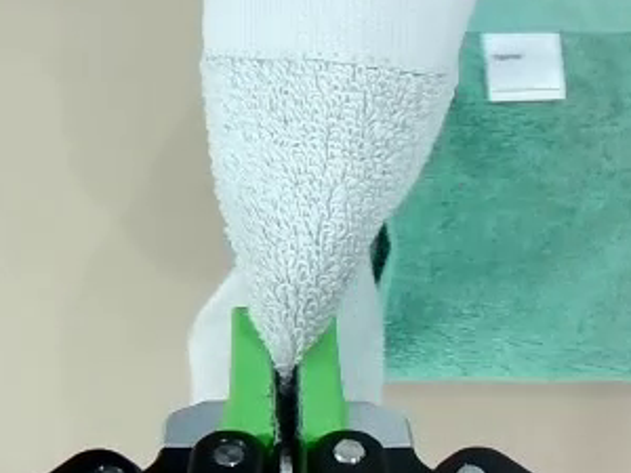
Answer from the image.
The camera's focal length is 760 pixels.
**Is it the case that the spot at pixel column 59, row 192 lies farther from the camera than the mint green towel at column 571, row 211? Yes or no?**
Yes

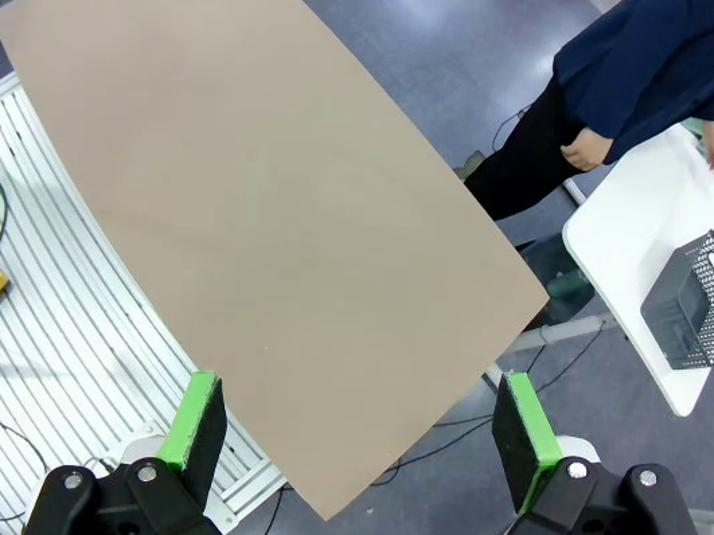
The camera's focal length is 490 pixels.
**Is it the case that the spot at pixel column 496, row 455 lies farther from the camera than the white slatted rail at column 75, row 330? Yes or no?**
Yes

